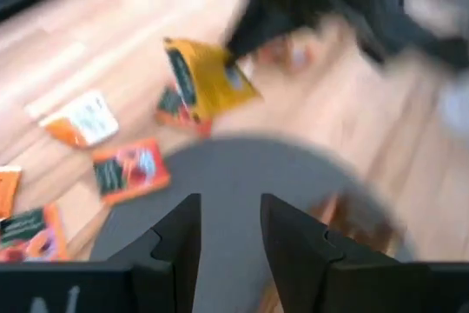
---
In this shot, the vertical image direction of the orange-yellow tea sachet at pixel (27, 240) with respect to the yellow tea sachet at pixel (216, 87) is down.
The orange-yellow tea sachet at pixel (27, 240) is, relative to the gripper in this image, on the left.
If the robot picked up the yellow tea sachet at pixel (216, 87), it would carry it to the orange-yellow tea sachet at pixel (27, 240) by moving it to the left in the frame.
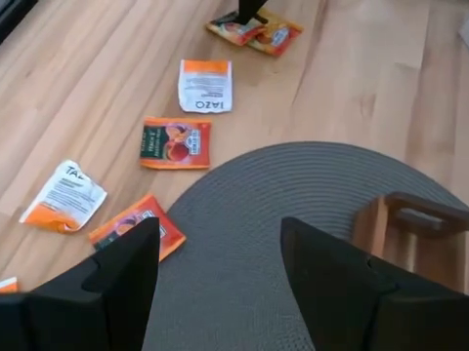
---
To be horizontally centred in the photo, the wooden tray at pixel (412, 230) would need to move left.
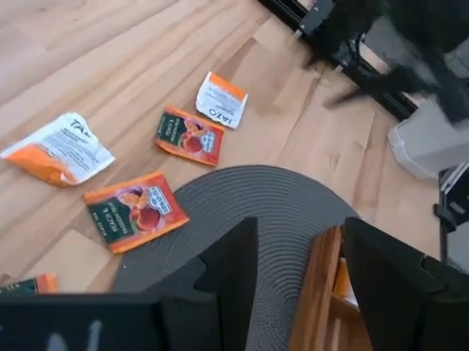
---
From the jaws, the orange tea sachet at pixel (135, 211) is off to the left as seen in the photo.
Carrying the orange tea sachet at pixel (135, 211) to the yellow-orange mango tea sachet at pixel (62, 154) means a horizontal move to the left in the frame.
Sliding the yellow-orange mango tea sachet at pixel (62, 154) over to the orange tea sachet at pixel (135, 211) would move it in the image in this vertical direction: down.
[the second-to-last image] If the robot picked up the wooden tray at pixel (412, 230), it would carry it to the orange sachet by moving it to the left in the frame.
